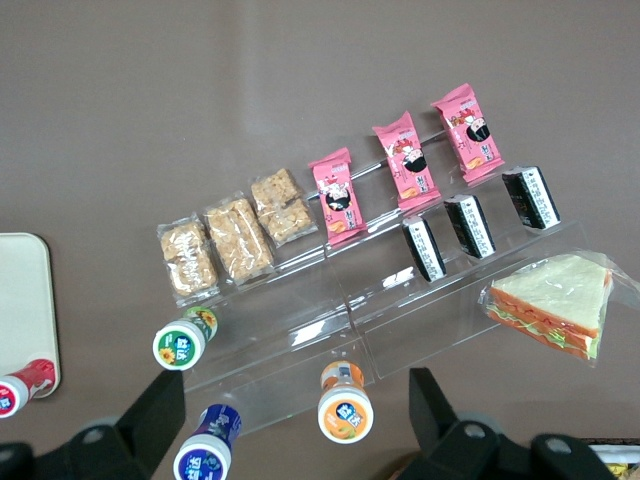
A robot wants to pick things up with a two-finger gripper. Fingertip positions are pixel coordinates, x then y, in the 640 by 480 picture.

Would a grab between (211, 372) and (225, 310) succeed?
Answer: No

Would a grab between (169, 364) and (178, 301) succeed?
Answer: Yes

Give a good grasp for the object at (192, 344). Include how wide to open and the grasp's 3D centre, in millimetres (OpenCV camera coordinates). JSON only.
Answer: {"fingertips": [[165, 314], [210, 358]], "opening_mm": 76, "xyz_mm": [-165, 117, 466]}

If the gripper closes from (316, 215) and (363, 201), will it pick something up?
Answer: Yes

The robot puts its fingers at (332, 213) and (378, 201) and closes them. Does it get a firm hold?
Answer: No

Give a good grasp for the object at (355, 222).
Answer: [[315, 205], [360, 193]]

